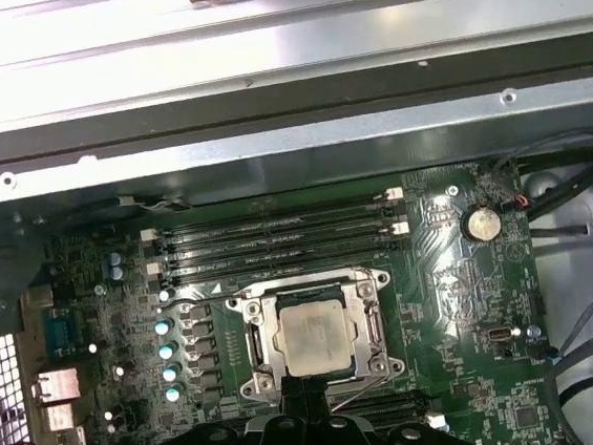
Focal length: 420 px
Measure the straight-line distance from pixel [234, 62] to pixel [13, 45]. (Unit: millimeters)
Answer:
156 millimeters
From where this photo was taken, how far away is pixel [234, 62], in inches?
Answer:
11.4 inches
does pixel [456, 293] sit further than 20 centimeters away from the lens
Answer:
yes
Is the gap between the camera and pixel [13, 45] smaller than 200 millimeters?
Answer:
no
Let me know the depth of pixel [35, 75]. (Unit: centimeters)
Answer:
28.3 centimeters
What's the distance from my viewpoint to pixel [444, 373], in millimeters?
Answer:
258 millimeters
